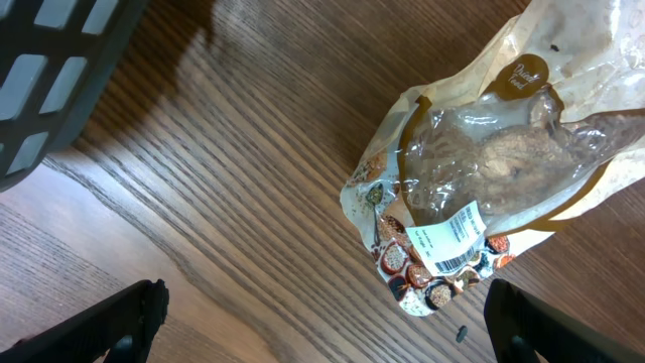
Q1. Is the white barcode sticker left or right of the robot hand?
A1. right

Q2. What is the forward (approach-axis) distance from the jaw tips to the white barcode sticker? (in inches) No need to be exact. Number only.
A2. 3

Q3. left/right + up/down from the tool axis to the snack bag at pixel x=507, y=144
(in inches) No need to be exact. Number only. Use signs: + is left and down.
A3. [-3, -1]

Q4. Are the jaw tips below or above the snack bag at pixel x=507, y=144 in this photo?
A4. Below

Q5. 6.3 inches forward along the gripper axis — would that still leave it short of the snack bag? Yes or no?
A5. No

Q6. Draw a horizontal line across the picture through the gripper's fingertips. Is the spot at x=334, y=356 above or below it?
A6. Below

